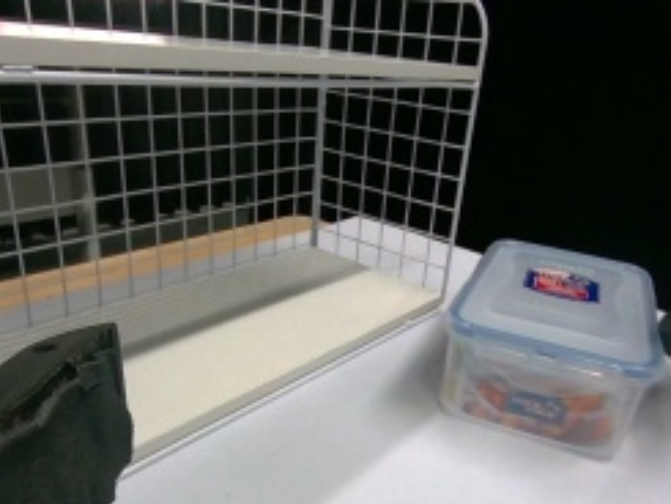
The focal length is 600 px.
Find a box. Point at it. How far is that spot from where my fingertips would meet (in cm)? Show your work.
Where the fingertips would meet: pixel (409, 368), depth ≈ 11.4 cm
Box: pixel (554, 343), depth ≈ 33.8 cm
Ahead = object depth - fingertip depth = 33.8 - 11.4 = 22.4 cm
Right of the fingertips ≈ 10.1 cm
Down from the fingertips ≈ 0.1 cm
Distance = sqrt(ahead^2 + right^2 + down^2) = sqrt(22.4^2 + 10.1^2 + 0.1^2) = 24.6 cm
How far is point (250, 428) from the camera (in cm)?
34.8
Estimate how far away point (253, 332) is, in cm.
42.5
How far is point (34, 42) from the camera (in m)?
0.200
